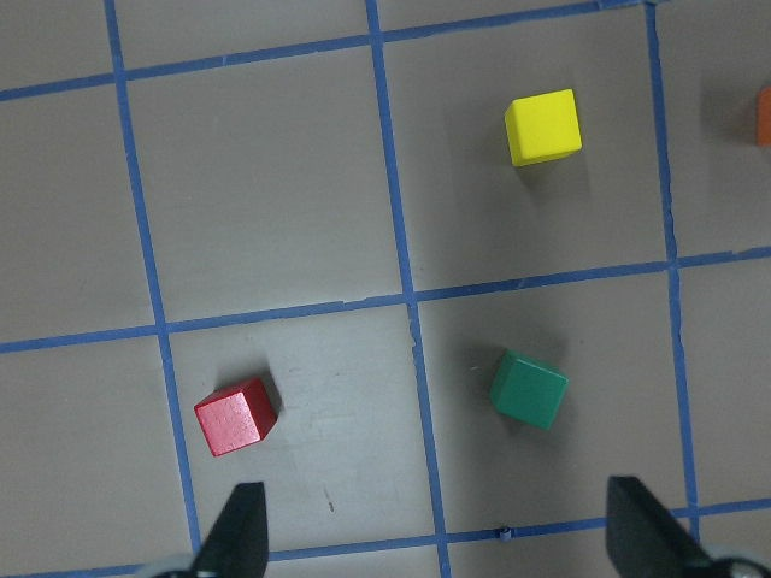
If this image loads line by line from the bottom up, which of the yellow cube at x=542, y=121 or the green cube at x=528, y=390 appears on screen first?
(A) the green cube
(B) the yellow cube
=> (A)
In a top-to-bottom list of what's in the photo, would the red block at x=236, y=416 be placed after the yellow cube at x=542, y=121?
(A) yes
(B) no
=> (A)
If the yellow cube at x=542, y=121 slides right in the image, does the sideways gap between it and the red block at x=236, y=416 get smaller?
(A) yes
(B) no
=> (B)
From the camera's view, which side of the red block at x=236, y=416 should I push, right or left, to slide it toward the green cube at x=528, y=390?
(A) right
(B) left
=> (B)
